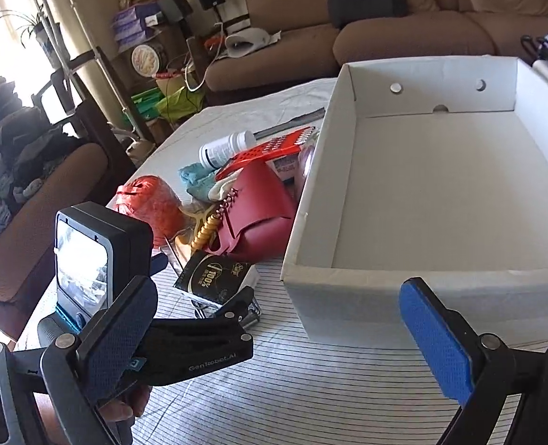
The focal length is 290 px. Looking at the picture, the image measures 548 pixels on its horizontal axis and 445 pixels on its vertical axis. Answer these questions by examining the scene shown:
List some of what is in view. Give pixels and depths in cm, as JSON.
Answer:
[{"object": "tissue pack", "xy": [215, 276], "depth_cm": 27.5}, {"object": "sofa", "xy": [417, 39], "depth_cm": 78.2}, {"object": "empty white box", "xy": [444, 173], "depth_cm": 31.8}]

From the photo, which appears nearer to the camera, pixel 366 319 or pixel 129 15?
pixel 366 319

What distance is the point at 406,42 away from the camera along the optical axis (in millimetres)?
801

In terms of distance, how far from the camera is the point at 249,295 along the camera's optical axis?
0.814 ft

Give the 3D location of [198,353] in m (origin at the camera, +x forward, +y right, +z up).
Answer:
(0.173, -0.049, -0.086)

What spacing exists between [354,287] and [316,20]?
1553 mm

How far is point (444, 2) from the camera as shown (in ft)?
3.085

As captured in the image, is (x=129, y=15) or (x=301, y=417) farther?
(x=129, y=15)

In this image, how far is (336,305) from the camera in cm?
16.9

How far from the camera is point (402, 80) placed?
1.272 feet

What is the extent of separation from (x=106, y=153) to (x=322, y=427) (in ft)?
3.696

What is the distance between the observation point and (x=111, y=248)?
135mm

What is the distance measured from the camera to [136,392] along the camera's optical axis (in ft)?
0.467

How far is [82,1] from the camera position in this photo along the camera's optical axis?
46.52 inches

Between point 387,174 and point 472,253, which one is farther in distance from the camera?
point 387,174

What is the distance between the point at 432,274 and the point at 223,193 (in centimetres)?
26.6

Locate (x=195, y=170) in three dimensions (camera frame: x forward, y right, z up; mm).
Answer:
(478, -133, 87)

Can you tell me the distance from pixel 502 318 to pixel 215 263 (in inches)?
9.93
